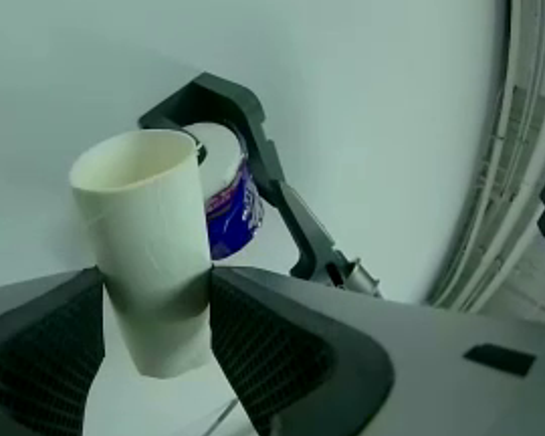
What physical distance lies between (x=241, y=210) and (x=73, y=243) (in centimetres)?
21.6

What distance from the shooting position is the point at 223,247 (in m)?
0.286

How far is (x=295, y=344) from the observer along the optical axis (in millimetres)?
88

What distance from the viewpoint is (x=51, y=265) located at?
32.0cm

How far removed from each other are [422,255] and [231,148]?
171.4cm

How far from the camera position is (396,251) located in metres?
1.285

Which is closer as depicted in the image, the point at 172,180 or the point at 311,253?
the point at 172,180

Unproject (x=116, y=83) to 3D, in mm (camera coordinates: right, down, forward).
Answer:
(-149, -129, 252)

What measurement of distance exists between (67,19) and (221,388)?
1.016 m

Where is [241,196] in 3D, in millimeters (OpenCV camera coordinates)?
(-26, -18, 272)

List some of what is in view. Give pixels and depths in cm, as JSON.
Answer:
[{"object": "empty tube", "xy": [146, 223], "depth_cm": 9.4}]

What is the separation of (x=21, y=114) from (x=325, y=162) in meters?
0.502

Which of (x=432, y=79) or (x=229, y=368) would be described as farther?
(x=432, y=79)

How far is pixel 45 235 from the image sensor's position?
0.292 m

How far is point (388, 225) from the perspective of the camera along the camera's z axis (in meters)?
1.039

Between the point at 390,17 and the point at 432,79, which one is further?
the point at 432,79

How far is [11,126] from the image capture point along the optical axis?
201 mm

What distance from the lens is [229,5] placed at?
28.8 cm
